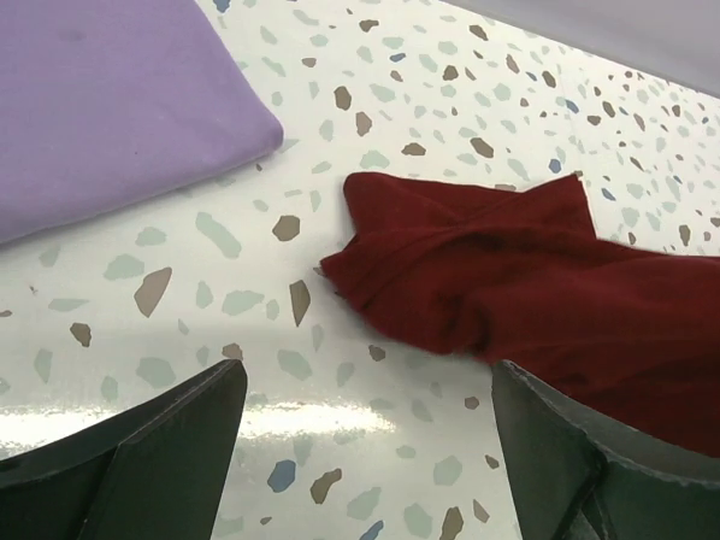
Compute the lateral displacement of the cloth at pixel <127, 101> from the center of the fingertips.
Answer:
126 mm to the left
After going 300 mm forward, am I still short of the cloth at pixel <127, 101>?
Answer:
no
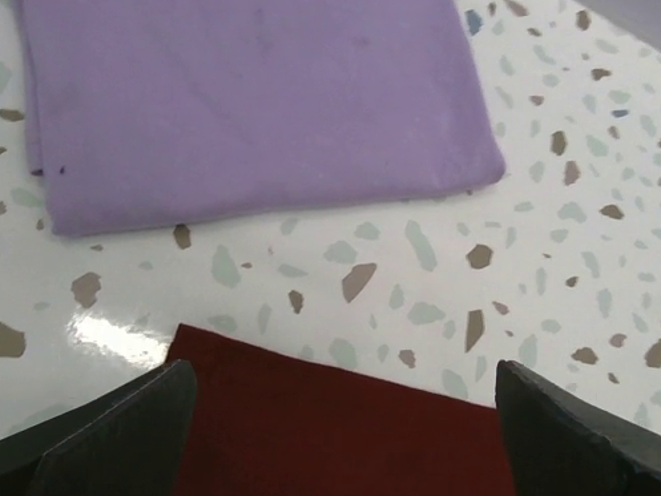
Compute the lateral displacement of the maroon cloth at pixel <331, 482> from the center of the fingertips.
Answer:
11 mm to the left
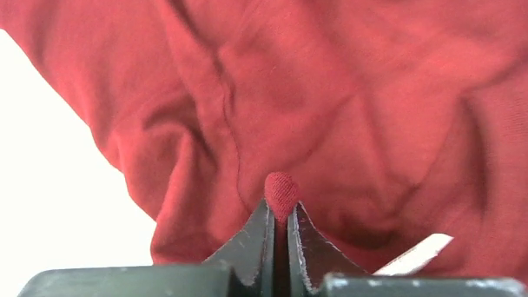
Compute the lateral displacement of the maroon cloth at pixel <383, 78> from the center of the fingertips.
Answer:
48 mm to the right
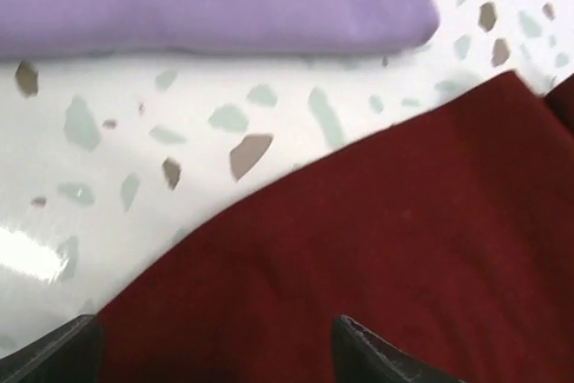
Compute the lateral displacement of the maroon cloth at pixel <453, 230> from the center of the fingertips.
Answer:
114 mm to the right
